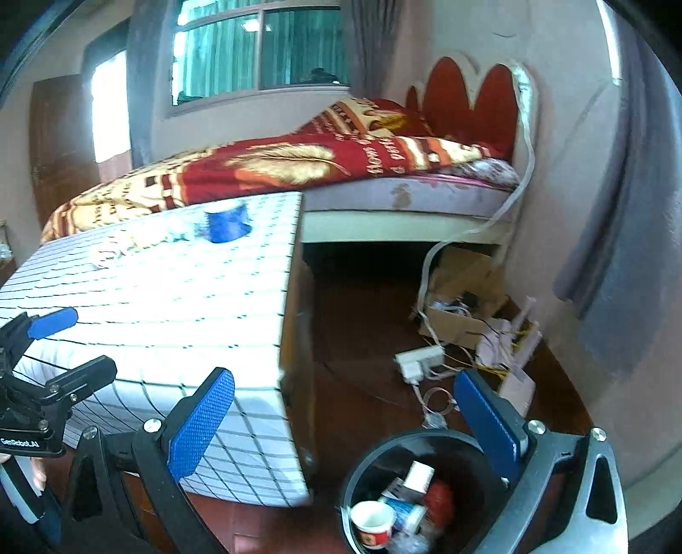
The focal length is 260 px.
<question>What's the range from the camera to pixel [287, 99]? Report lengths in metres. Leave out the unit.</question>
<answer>1.582</answer>
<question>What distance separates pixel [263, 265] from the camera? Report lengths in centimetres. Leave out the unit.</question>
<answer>30.9</answer>
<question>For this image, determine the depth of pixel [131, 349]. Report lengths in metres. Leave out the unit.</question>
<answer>0.190</answer>
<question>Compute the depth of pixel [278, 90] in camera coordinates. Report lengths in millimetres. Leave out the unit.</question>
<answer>1547</answer>
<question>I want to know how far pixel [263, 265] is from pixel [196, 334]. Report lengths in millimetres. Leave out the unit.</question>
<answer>127</answer>
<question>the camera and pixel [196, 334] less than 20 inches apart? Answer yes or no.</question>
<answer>Yes.</answer>
